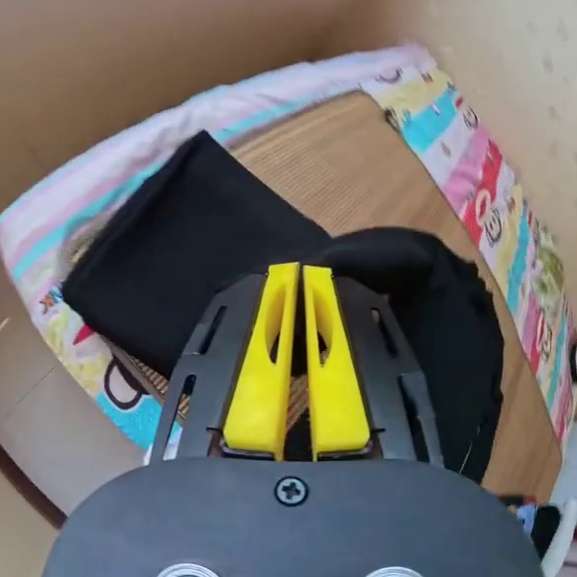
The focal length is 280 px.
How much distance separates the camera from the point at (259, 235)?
~14.6 in

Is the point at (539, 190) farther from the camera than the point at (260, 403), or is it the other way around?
the point at (539, 190)

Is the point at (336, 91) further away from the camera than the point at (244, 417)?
yes

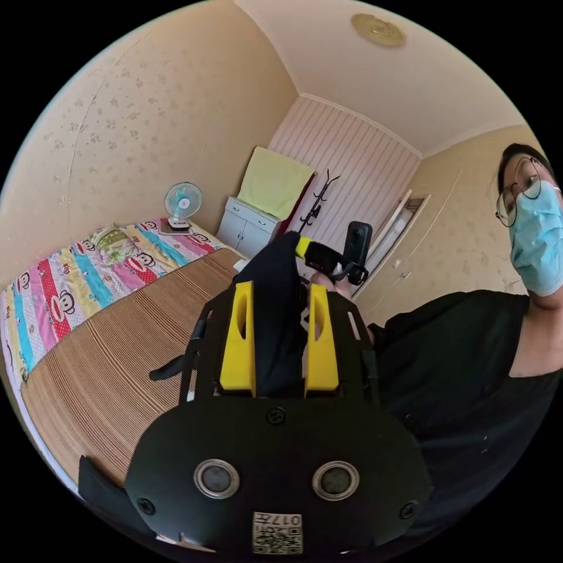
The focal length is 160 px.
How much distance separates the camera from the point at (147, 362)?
~20.0 in

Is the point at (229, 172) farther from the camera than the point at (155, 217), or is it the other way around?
the point at (229, 172)

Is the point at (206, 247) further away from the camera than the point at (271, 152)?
no

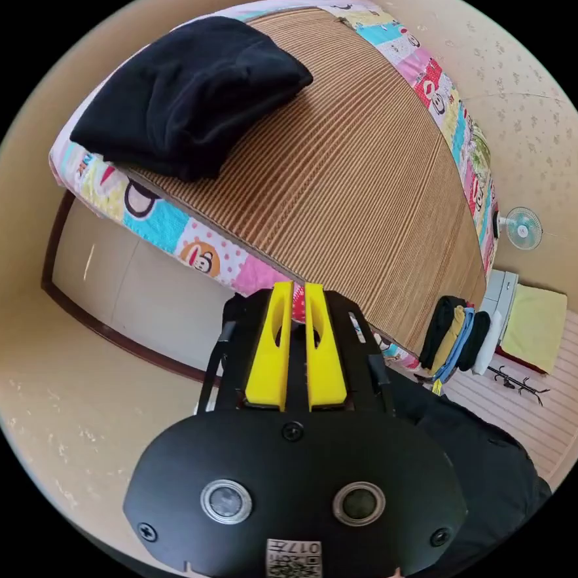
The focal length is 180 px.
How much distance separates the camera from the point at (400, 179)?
~14.4 in

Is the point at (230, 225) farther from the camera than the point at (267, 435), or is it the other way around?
the point at (230, 225)

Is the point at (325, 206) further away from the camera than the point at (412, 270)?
no

